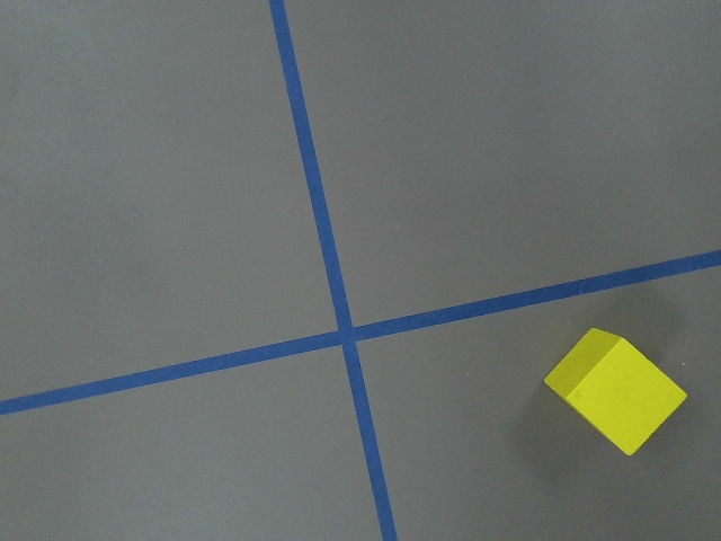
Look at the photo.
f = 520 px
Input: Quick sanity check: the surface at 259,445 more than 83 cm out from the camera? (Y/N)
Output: N.
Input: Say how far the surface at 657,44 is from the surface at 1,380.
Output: Around 50.8 cm.
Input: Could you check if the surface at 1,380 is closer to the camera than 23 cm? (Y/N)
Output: N.
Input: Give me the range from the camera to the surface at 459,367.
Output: Around 35.6 cm.
